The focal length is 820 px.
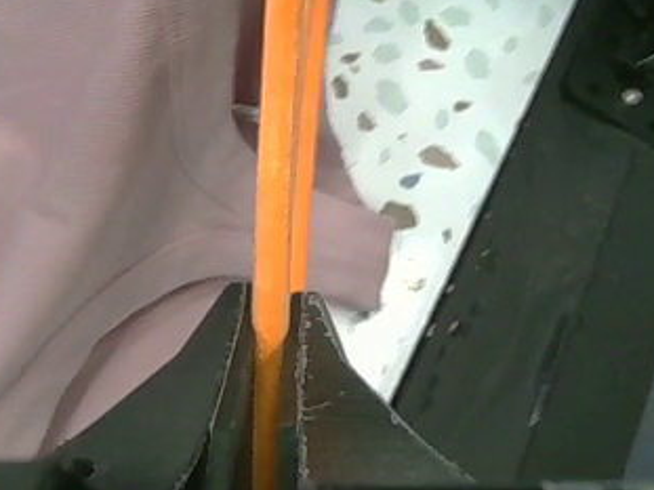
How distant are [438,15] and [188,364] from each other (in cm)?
38.6

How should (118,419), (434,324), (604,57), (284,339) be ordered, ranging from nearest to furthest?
(118,419) → (284,339) → (434,324) → (604,57)

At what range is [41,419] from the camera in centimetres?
31.8

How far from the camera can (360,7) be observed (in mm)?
441

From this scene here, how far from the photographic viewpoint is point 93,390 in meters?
0.333

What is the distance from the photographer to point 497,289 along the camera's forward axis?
1.335 ft

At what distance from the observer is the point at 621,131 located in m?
0.455

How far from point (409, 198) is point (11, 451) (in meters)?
0.213

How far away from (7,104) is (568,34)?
32.4 centimetres

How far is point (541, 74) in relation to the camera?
1.517 feet

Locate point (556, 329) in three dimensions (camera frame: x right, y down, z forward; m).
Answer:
(0.112, 0.040, 0.407)

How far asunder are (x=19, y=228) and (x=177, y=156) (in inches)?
2.44

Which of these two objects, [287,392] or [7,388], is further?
[7,388]

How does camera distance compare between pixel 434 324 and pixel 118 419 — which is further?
pixel 434 324

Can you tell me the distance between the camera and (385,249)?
38.5cm

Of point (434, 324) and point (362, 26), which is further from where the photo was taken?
point (362, 26)

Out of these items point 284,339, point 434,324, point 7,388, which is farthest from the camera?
point 434,324

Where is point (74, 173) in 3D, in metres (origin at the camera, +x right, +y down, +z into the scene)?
(-0.085, -0.024, 0.275)

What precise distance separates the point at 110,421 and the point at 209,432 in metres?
0.011

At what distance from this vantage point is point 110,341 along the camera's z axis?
33.5 centimetres

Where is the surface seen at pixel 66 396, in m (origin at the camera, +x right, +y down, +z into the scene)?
(-0.102, 0.059, 0.327)

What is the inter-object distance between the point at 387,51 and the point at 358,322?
15.0cm

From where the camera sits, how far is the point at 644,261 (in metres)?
0.431
